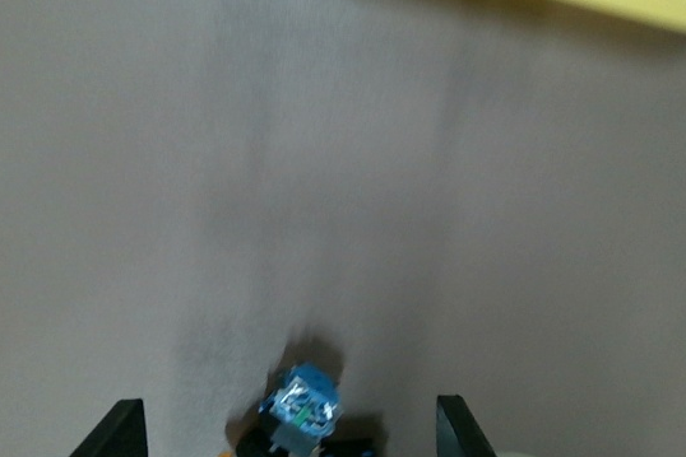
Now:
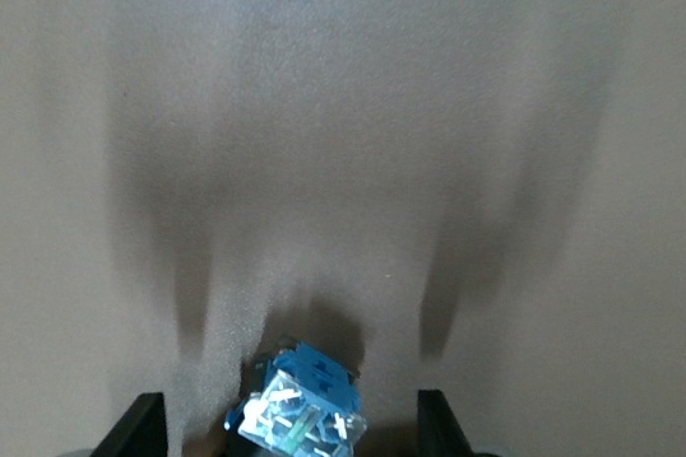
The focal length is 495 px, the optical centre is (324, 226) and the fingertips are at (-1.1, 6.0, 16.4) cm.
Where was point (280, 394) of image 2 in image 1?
[295, 390]
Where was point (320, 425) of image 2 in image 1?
[316, 410]
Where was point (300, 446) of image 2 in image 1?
[304, 421]
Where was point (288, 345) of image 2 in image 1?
[298, 363]
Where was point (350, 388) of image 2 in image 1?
[333, 391]
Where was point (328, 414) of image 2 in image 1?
[321, 403]
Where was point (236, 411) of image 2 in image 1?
[267, 401]
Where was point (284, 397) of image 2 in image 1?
[297, 392]
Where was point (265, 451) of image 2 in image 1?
[284, 424]
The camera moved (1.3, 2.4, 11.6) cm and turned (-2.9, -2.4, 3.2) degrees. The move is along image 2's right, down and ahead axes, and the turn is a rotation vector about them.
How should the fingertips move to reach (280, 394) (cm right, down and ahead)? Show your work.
Same point in image 1: (295, 390)
Lens distortion: small
Corrected for the turn = (295, 390) rotated by (2.9, 2.4, -3.2) degrees = (324, 363)
Disparity in x = 324 − 280 = 44 px
Pixels from centre = 324 − 324 = 0 px
Depth = (focal length × move right − pixels from centre × move ahead) ÷ disparity = (495 × 1.3 − 0 × 11.6) ÷ 44 = (643.5 − 0) ÷ 44 = 643.5 ÷ 44 = 14.6 cm
Right of the camera = (x − centre x) × depth ÷ focal length = (280 − 324) × 14.6 ÷ 495 = -1.3 cm
Down from the camera = (y − centre y) × depth ÷ focal length = (394 − 226) × 14.6 ÷ 495 = 5.0 cm
From the fingertips = (right, down, depth) − fingertips = (-1.3, 5.0, 14.6) − (-1.1, 6.0, 16.4) = (-0.2, -1.0, -1.8) cm
If I closed now, would that point be between the fingertips? maybe
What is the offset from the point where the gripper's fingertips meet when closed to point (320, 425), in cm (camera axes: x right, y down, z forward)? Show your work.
Same point in image 1: (316, 410)
Lens distortion: small
Corrected for the turn = (316, 410) rotated by (2.9, 2.4, -3.2) degrees = (346, 382)
Disparity in y = 382 − 425 = -43 px
Pixels from centre = 382 − 226 = 156 px
Depth = (focal length × move down − pixels from centre × move ahead) ÷ disparity = (495 × 2.4 − 156 × 11.6) ÷ (-43) = (1188 − 1809.6) ÷ (-43) = -621.6 ÷ (-43) = 14.5 cm
Right of the camera = (x − centre x) × depth ÷ focal length = (320 − 324) × 14.5 ÷ 495 = -0.1 cm
Down from the camera = (y − centre y) × depth ÷ focal length = (425 − 226) × 14.5 ÷ 495 = 5.8 cm
From the fingertips = (right, down, depth) − fingertips = (-0.1, 5.8, 14.5) − (-1.1, 6.0, 16.4) = (1.0, -0.2, -1.9) cm
If I closed now, would that point be between the fingertips? yes
